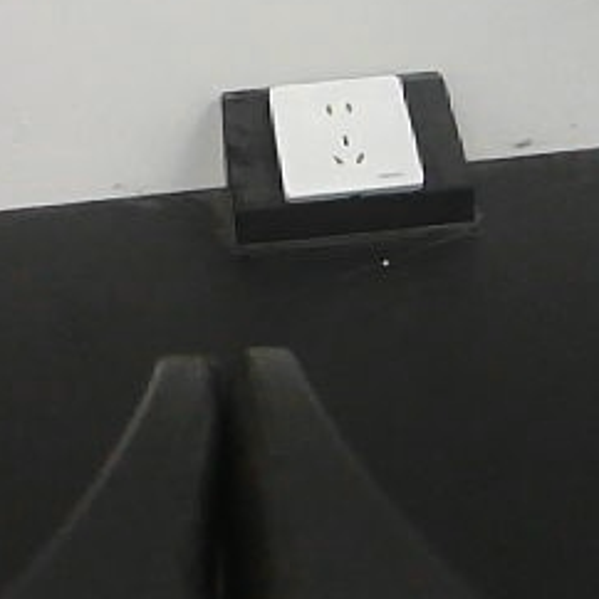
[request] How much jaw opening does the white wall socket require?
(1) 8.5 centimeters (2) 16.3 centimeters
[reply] (1)
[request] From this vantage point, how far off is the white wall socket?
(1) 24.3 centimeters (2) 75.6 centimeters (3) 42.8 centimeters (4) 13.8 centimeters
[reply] (2)
